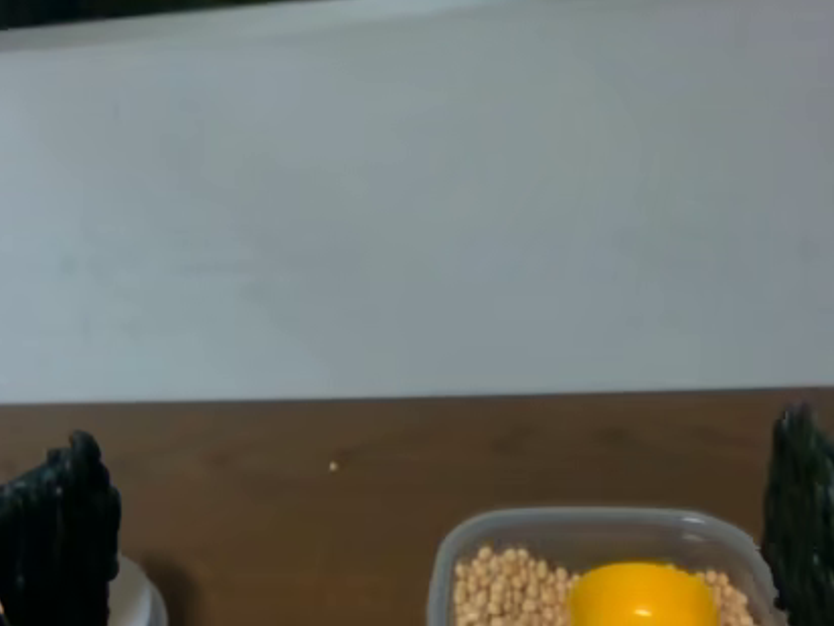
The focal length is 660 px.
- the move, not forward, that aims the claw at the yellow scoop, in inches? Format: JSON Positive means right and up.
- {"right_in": 3.9, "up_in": -8.0}
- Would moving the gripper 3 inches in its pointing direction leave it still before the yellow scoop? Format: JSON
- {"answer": true}
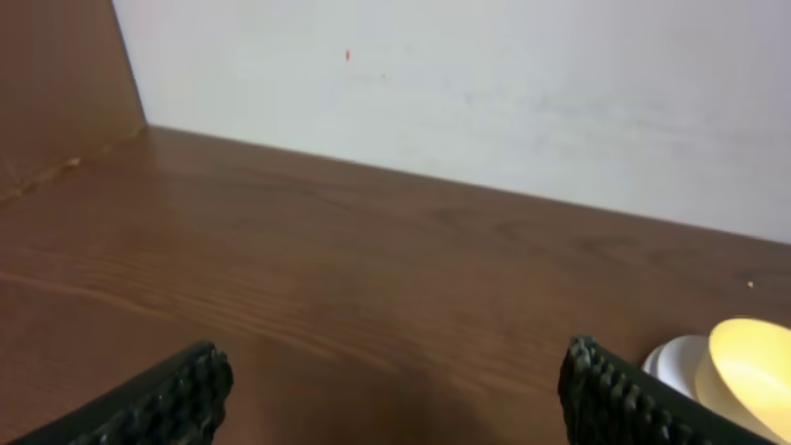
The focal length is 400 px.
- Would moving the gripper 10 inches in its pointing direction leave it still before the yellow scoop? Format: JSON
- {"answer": false}
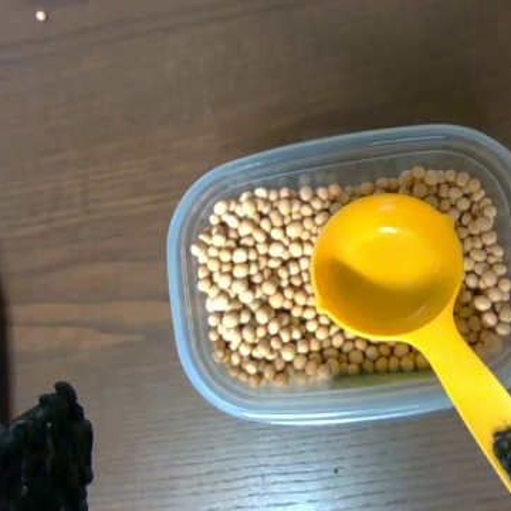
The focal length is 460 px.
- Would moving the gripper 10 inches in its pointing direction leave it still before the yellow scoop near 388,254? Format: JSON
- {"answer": false}
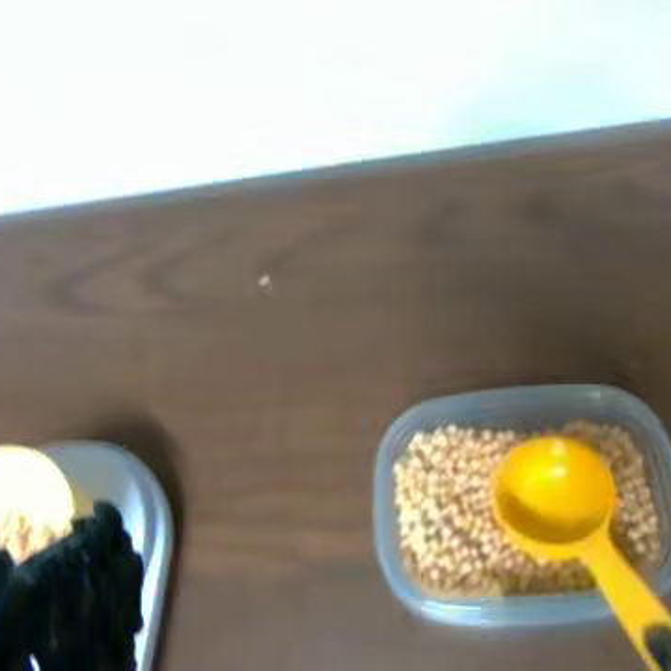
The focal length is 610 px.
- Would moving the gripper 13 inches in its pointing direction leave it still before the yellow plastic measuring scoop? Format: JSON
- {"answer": false}
